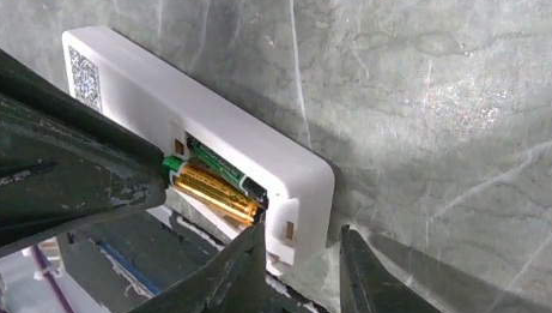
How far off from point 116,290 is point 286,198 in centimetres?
23.1

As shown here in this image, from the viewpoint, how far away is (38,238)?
16.8 cm

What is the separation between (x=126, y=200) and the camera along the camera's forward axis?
173 millimetres

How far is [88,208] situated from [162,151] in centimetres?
3.1

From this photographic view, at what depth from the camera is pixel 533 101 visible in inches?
4.05

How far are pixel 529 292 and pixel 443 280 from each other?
2.4cm

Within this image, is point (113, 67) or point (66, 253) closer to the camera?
point (113, 67)

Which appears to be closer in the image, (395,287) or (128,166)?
(395,287)

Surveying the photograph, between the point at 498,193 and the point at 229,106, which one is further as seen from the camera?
the point at 229,106

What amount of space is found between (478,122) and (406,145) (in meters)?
0.022

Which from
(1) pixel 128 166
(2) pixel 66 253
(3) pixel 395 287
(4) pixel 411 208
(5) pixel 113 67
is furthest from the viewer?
(2) pixel 66 253

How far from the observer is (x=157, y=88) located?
0.190 meters

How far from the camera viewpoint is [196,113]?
17.5cm

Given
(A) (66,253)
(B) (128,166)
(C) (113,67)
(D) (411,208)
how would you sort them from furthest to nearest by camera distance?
1. (A) (66,253)
2. (C) (113,67)
3. (B) (128,166)
4. (D) (411,208)

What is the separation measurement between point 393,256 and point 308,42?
2.59 inches

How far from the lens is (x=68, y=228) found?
171 mm

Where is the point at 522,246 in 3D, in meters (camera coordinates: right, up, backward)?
(0.057, -0.021, -0.114)

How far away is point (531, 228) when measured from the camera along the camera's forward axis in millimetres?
111

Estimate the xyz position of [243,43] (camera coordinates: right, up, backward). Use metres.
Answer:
(-0.010, 0.036, -0.172)

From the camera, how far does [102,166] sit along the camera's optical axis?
0.164 m

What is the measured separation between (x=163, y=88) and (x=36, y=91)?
1.63 inches

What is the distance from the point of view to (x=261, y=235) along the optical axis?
14.2cm

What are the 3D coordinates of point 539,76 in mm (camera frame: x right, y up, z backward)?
(53, 16, -101)
